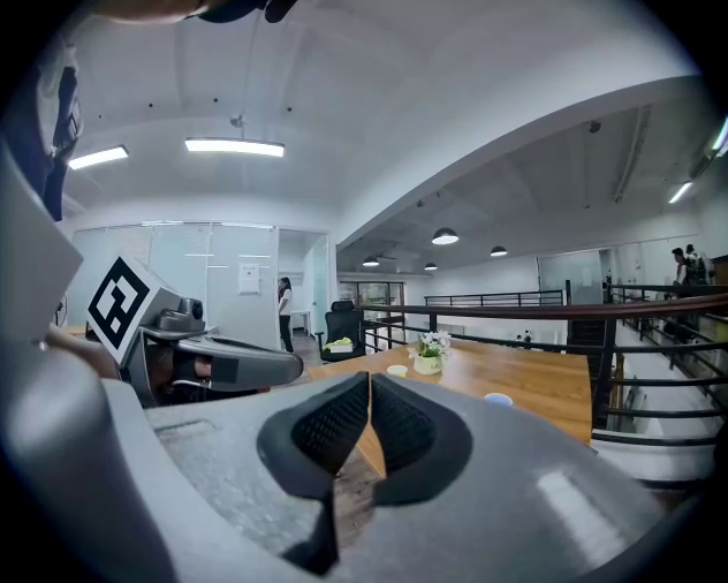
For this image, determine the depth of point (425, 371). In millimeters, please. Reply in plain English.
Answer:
Measured from the camera, point (425, 371) is 718 millimeters away.
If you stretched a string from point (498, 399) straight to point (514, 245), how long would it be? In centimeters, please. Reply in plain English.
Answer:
Measured point to point, point (498, 399) and point (514, 245) are 608 centimeters apart.
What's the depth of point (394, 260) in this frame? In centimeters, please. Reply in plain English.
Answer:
From the lens, point (394, 260) is about 636 centimeters away.
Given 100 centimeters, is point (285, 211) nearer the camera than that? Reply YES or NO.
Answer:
NO
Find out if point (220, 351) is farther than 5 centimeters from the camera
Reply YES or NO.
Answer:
YES
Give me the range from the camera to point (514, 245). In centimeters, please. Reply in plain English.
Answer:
Measured from the camera, point (514, 245) is 431 centimeters away.
